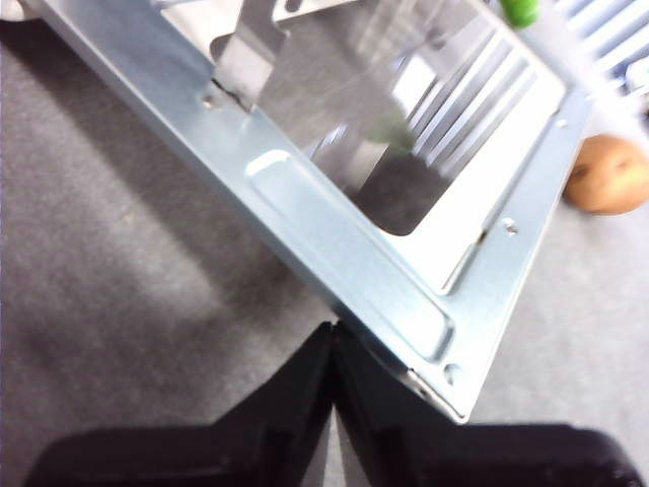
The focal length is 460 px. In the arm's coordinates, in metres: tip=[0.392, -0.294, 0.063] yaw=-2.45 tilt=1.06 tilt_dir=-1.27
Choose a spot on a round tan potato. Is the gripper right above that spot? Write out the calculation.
Round tan potato: pixel (609, 178)
Spot straight below the gripper: (335, 354)
Offset right in the picture ≈ 0.255 m
Offset up in the picture ≈ 0.189 m
Picture right, in the arm's axes = (cos(yaw), sin(yaw)) = (cos(-2.45), sin(-2.45)) = (-0.770, -0.638)
Picture up, in the arm's axes = (-sin(yaw), cos(yaw)) = (0.638, -0.770)
Move = offset right · picture right + offset up · picture up = 0.255 · (-0.770, -0.638) + 0.189 · (0.638, -0.770) = (-0.076, -0.308) m
New position = tip + move = (0.392, -0.294) + (-0.076, -0.308) = (0.316, -0.602) m
Distance to move = √((-0.076)² + (-0.308)²) = 0.317 m
Lined up (within 0.02 m)? 0.317 ≥ 0.02, so no
